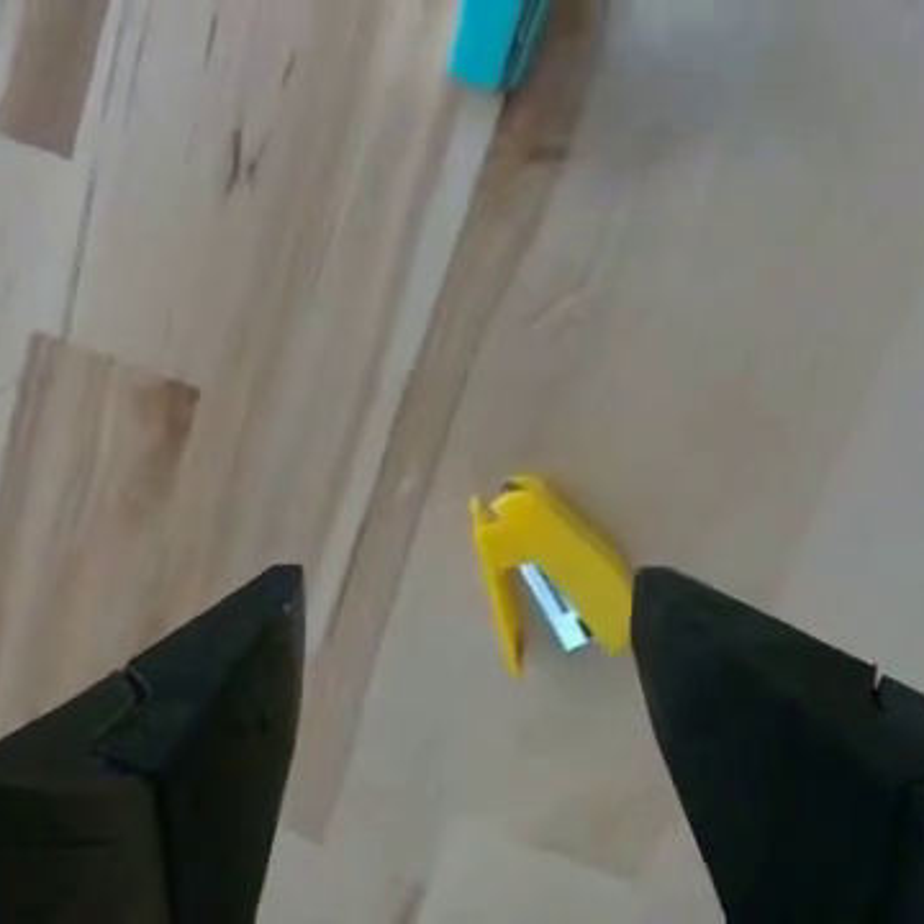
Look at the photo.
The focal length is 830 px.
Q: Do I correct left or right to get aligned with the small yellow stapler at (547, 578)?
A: right
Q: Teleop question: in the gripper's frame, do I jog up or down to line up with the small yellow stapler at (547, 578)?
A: down
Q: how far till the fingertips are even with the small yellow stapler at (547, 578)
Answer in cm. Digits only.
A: 6
